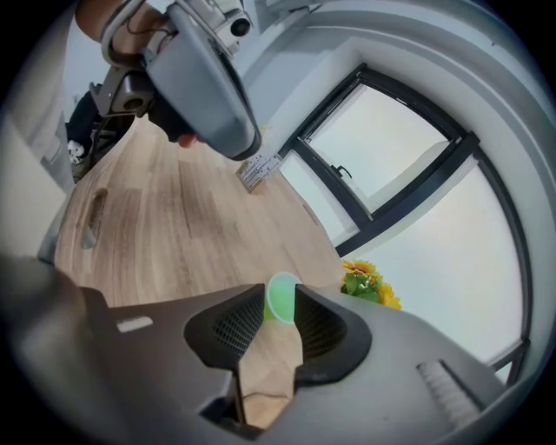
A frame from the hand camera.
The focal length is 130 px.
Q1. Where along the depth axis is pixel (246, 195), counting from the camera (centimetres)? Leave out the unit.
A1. 38.9

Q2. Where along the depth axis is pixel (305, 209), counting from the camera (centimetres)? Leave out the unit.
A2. 60.9

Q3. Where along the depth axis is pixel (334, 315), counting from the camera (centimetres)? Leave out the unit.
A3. 6.1

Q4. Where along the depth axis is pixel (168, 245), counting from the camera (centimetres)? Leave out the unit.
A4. 17.3

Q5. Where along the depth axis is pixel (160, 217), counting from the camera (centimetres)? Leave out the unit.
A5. 18.5

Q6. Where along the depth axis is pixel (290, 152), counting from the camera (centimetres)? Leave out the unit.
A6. 107.8

